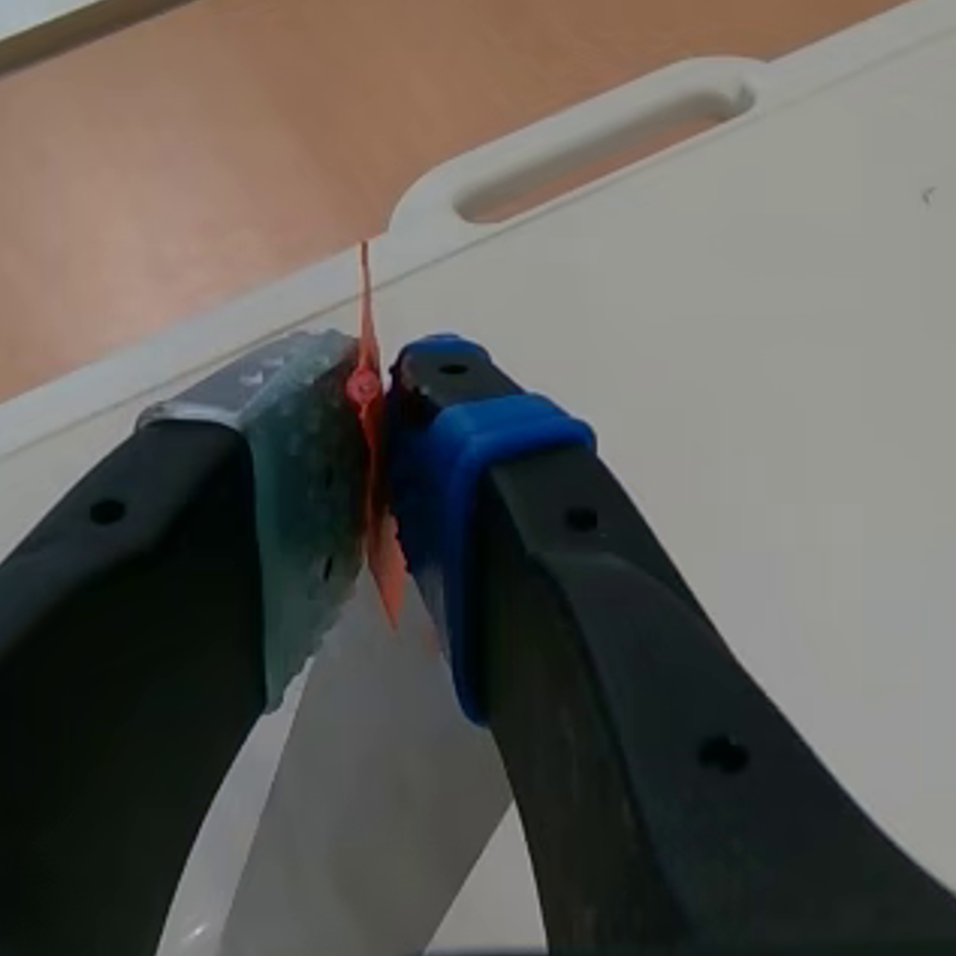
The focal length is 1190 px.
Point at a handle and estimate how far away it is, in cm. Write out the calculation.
Location: (601, 131)
Opposite edges: (390, 230), (765, 63)
Size in the image = √((765 - 390)² + (230 - 63)²) = 411 px
Actual size ≈ 13.0 cm
Depth = focal length × actual size / size in the image = 1190 × 13.0 / 411 = 37.6 cm
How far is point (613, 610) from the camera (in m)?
0.08
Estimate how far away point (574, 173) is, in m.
0.38
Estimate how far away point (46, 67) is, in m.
0.77
